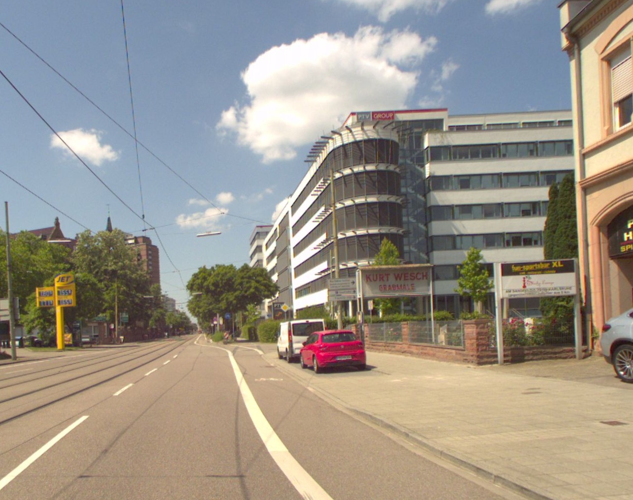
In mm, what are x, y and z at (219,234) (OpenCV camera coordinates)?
(-6820, -1090, 33815)

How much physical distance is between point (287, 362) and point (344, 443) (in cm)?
1729

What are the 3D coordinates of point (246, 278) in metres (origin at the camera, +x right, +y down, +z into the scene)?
(-8.04, 3.04, 54.20)

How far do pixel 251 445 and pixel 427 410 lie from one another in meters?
3.58

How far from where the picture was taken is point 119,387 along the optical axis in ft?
41.3

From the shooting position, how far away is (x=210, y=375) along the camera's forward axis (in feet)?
55.7

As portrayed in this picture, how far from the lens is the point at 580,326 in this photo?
51.8 feet

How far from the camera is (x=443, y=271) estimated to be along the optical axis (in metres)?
59.1

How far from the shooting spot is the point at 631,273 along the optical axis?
1592 centimetres

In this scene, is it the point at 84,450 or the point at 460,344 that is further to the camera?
the point at 460,344

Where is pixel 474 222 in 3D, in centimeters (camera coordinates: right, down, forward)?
(1523, -232, 5751)

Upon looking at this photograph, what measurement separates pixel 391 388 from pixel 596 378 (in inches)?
152

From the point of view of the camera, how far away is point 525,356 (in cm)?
1568

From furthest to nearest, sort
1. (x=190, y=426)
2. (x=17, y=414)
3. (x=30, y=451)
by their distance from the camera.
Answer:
(x=17, y=414) > (x=190, y=426) > (x=30, y=451)

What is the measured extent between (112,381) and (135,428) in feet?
27.6

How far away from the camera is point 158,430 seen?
7.10 meters

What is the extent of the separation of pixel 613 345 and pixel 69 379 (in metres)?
15.0

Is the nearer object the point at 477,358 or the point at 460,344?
the point at 477,358

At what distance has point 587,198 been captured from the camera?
1648 cm

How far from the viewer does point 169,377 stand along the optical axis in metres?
16.1

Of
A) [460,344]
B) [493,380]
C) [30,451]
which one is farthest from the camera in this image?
[460,344]

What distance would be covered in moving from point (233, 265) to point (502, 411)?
52083 mm

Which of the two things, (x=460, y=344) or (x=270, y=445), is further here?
(x=460, y=344)
